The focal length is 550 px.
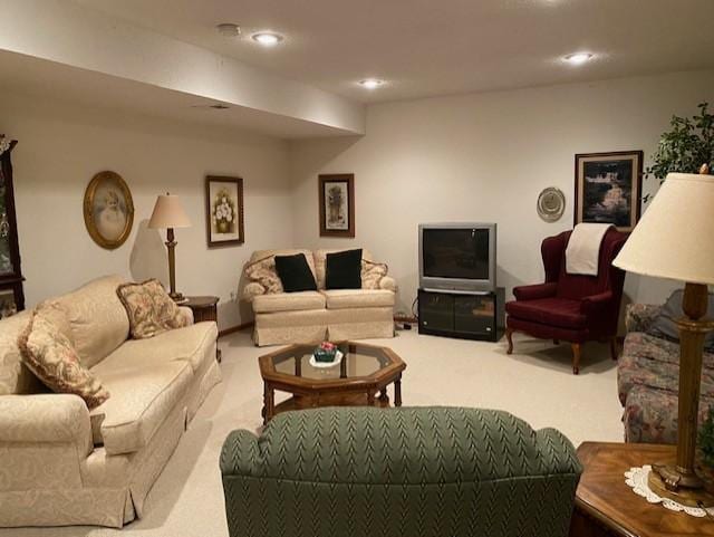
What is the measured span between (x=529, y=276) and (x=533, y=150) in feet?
4.17

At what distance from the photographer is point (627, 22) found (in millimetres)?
3451

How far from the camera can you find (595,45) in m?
3.95

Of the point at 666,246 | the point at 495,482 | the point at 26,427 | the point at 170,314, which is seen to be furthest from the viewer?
the point at 170,314

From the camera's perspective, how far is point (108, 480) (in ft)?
7.77

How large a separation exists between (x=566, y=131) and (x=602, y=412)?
288cm

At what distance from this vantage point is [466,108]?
5758 millimetres

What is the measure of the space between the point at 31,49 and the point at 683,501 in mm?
3294

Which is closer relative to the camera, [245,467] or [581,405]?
[245,467]

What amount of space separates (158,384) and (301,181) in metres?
4.35

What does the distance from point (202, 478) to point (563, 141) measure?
4.44 meters

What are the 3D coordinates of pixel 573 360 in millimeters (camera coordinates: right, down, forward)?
(1803, 760, 4562)

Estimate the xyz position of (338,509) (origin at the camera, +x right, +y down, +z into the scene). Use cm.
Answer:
(-4, 47, 108)

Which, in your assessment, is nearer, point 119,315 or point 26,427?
point 26,427

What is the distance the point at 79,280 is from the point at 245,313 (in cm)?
222

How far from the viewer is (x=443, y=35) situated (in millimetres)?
3637

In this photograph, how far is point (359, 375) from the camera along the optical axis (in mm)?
3125

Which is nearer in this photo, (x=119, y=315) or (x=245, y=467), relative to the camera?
(x=245, y=467)

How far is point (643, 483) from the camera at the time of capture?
1.53 meters

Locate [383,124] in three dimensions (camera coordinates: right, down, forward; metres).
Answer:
(0.30, -1.63, 6.22)

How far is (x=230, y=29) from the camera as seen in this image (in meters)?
3.40

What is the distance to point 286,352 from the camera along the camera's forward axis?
143 inches

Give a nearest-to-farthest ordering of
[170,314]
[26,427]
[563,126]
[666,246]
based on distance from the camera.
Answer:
[666,246]
[26,427]
[170,314]
[563,126]
